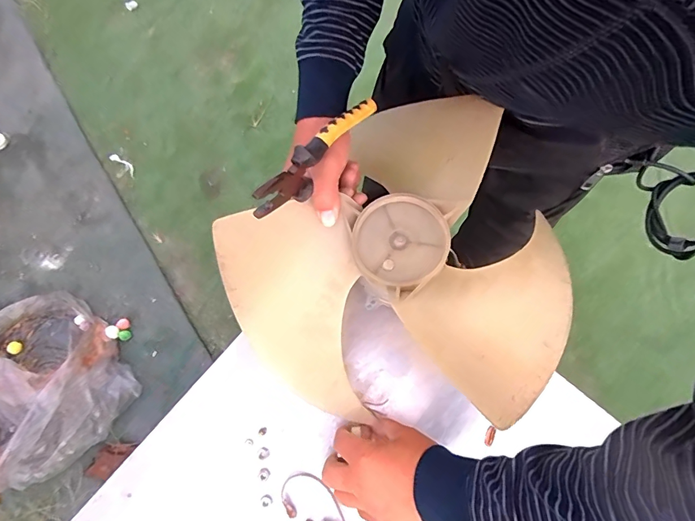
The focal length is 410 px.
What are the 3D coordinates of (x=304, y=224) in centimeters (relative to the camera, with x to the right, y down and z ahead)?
(-4.5, -3.8, 43.2)

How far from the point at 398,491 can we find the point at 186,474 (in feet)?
0.904

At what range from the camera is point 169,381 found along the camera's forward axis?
1360 mm

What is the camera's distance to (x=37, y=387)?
123.1 cm

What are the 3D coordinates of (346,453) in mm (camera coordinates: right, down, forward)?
(-1, 202, 434)

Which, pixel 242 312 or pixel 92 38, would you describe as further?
pixel 92 38

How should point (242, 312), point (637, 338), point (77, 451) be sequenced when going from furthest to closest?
point (637, 338)
point (77, 451)
point (242, 312)

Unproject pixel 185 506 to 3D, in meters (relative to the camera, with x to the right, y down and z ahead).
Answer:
(-0.197, 0.300, 0.504)

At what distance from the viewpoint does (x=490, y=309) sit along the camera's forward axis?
425mm

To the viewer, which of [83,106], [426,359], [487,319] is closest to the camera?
[487,319]

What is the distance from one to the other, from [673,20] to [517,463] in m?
0.306

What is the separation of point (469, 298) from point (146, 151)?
57.65 inches

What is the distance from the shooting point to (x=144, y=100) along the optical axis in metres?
1.529

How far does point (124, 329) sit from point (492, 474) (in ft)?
4.283

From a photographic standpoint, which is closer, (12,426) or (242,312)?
(242,312)

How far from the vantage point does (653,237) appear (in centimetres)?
48.2

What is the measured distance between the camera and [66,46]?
1.594m

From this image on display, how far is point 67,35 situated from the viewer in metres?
1.592

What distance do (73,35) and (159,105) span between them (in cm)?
48.4

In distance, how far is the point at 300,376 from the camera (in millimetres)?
460

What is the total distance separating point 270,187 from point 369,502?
0.323 metres

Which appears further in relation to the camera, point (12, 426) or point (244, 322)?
point (12, 426)

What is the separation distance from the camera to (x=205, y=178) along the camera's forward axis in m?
1.510
